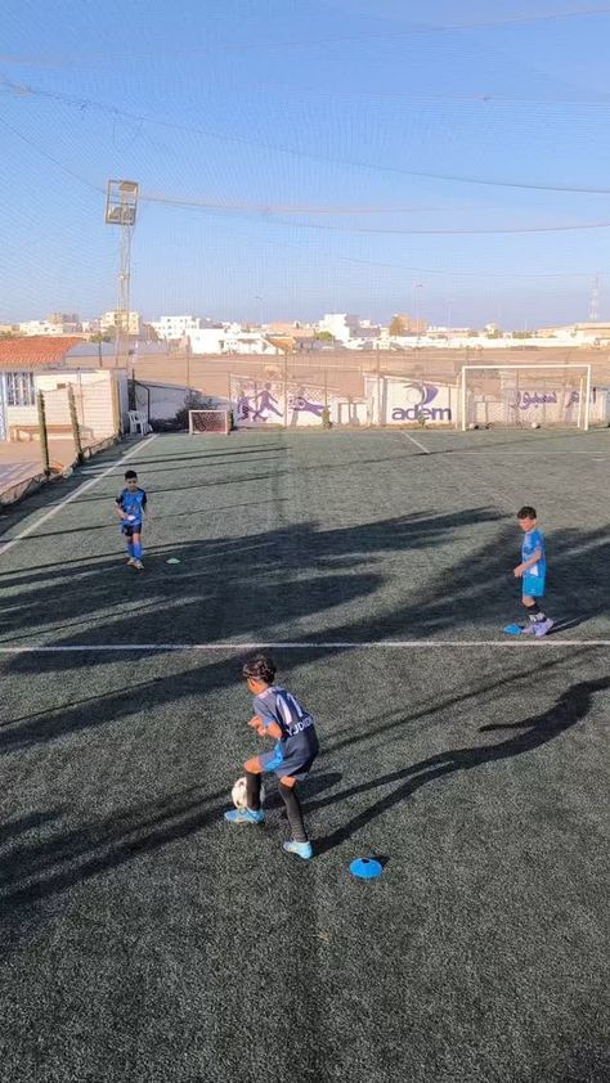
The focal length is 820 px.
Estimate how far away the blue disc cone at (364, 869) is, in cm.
573.4
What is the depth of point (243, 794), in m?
6.363
